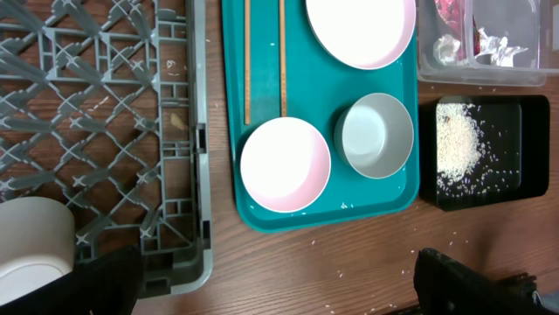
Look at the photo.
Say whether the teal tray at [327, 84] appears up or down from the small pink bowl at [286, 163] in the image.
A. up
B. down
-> A.
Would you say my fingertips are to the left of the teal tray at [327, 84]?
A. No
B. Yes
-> B.
